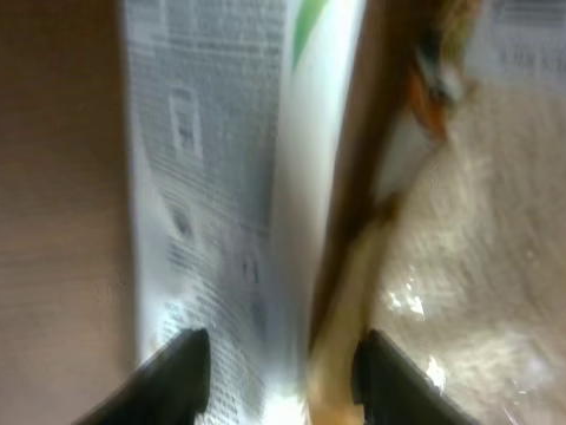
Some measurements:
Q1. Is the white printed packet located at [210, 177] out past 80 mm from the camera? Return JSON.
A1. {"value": true}

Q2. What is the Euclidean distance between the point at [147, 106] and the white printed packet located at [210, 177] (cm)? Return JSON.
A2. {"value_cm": 2.8}

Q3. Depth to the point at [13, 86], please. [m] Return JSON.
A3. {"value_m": 0.112}

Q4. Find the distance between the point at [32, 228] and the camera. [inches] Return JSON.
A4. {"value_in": 5.2}

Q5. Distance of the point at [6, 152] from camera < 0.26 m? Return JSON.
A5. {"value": true}

